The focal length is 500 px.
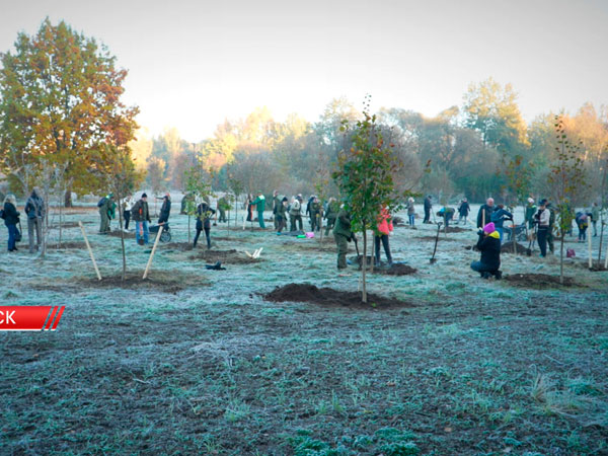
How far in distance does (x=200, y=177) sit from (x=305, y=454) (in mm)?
16588

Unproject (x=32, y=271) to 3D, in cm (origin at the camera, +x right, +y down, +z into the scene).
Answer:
(-678, 108, 1205)

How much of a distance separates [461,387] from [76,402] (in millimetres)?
3825

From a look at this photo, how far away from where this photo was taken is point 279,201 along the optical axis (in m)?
25.1

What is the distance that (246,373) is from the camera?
18.1 feet

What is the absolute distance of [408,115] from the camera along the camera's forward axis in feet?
234

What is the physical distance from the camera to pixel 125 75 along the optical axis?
1638 inches

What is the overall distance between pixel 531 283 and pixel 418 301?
3.49 metres

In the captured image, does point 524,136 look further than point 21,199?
Yes

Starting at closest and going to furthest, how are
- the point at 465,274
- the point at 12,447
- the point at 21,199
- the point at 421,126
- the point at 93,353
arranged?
the point at 12,447 → the point at 93,353 → the point at 465,274 → the point at 21,199 → the point at 421,126

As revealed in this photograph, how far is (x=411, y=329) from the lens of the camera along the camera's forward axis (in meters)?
7.52

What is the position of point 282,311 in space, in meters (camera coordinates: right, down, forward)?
(-0.38, 1.46, 8.63)

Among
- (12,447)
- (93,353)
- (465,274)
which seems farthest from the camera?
(465,274)

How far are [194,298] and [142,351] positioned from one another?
11.1ft

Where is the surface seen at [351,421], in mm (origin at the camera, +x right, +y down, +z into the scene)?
(413, 1707, 4418)

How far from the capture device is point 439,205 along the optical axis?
57991mm

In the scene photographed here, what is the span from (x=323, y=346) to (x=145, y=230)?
13.6m

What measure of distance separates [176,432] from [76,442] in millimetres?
803

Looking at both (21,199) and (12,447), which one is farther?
(21,199)

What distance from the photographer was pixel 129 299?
9.34m

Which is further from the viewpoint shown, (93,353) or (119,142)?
(119,142)

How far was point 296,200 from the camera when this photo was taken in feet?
83.4

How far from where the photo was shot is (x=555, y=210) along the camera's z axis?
13443mm
